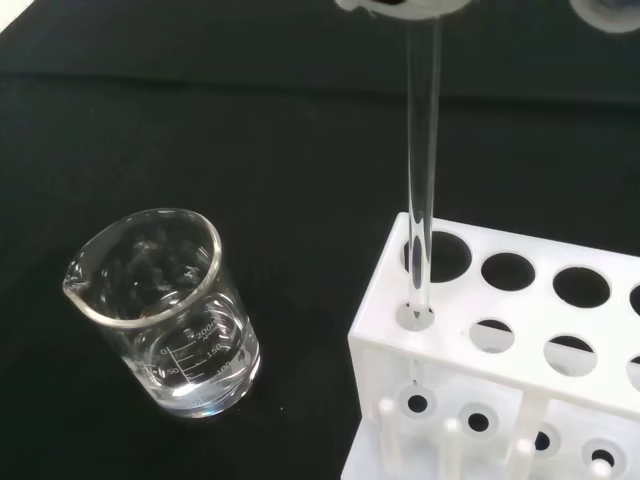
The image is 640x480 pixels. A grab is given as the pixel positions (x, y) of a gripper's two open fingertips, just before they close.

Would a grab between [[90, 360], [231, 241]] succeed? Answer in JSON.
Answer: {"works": true}

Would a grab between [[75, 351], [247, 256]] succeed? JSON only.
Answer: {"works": true}

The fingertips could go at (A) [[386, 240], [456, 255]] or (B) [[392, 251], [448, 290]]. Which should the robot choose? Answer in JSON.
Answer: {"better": "A", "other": "slips"}

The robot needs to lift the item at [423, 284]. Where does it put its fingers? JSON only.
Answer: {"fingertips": [[383, 257], [459, 258]]}

